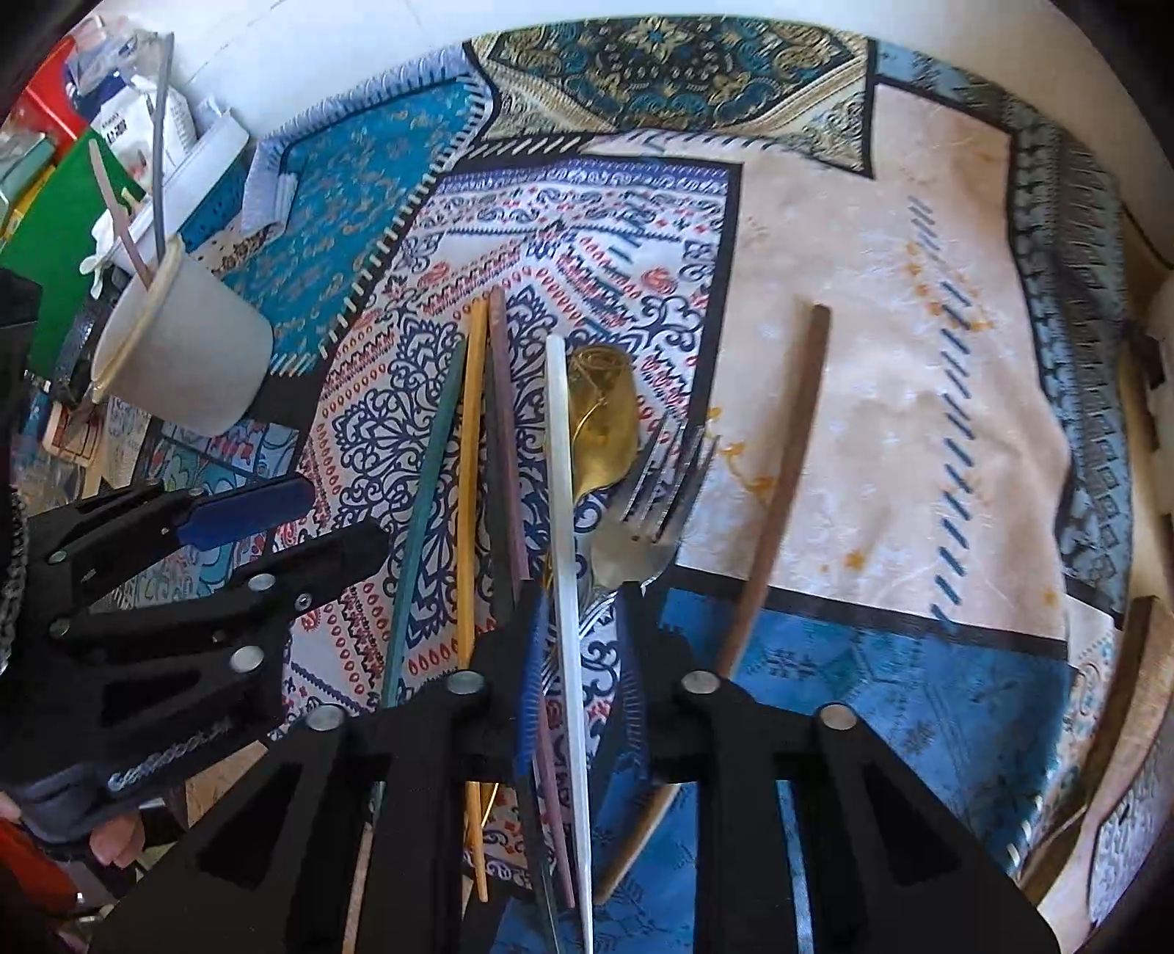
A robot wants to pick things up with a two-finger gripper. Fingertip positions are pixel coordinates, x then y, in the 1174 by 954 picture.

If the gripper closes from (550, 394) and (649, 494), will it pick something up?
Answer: No

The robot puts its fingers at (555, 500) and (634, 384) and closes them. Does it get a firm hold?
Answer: No

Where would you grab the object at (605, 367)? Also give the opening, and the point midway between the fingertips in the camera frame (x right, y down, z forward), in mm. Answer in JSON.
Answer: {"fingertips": [[524, 456], [674, 445]], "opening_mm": 50, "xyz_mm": [8, -11, 147]}

